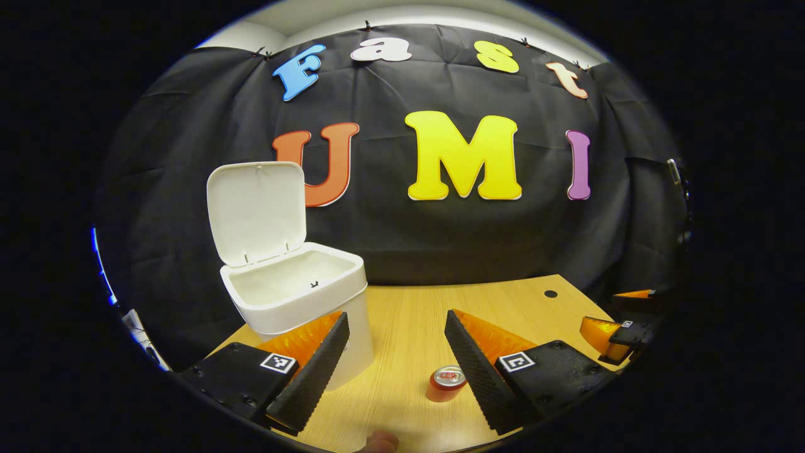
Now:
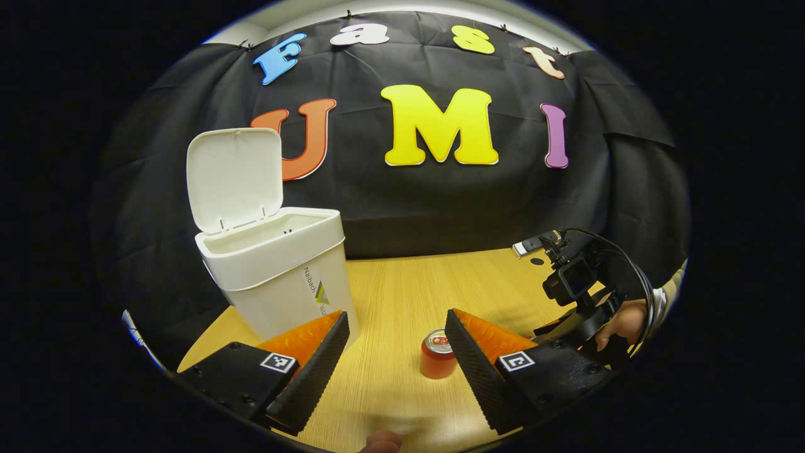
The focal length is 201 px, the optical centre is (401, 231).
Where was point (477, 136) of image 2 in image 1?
[501, 170]
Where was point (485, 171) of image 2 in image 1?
[507, 206]
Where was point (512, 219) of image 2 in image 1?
[532, 253]
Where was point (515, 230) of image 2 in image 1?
[533, 263]
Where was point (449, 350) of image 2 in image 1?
[453, 381]
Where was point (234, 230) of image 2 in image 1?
[258, 264]
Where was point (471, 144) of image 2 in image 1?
[496, 178]
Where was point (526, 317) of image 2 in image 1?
hidden
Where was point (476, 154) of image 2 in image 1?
[500, 189]
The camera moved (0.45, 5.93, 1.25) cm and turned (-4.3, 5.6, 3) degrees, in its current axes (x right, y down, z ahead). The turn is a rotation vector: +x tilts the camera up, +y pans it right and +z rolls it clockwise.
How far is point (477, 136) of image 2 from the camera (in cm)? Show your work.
Match in image 1: (501, 170)
Lens distortion: too large to triangulate
Depth by eye ≈ 49.4 cm
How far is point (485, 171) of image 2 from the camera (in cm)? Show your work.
Match in image 1: (507, 206)
Lens distortion: too large to triangulate
Depth by eye ≈ 52.9 cm
